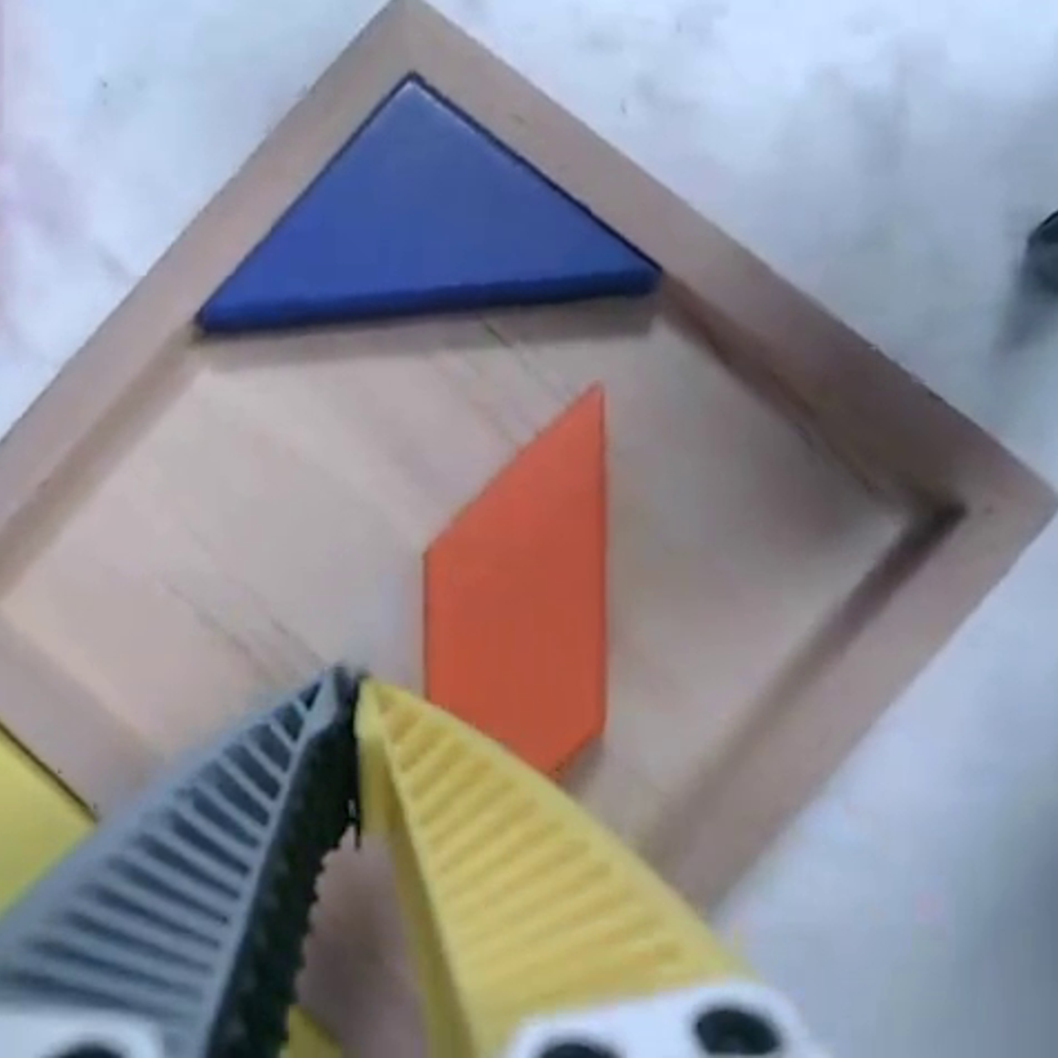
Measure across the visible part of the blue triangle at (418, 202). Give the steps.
Actual size ≈ 3.6 cm
Endpoints: (407, 76), (429, 311)
Size in the image = √((429 - 407)² + (311 - 76)²) = 236 px
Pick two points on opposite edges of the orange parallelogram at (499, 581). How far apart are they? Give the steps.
Actual size ≈ 2.7 cm
Endpoints: (425, 581), (605, 581)
Size in the image = 605 - 425 = 180 px
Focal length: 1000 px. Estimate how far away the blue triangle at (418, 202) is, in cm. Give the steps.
Distance from the camera = focal length · actual size / size in the image = 1000 · 3.6 / 236 = 15.3 cm
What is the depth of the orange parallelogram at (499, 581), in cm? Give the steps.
Distance from the camera = focal length · actual size / size in the image = 1000 · 2.7 / 180 = 15.0 cm
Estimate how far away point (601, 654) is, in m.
0.147
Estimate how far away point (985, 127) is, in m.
0.153
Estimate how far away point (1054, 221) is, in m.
0.145
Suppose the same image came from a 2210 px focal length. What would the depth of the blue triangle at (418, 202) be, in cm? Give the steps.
Distance from the camera = focal length · actual size / size in the image = 2210 · 3.6 / 236 = 33.7 cm
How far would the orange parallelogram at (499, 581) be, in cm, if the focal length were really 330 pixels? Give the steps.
Distance from the camera = focal length · actual size / size in the image = 330 · 2.7 / 180 = 5.0 cm
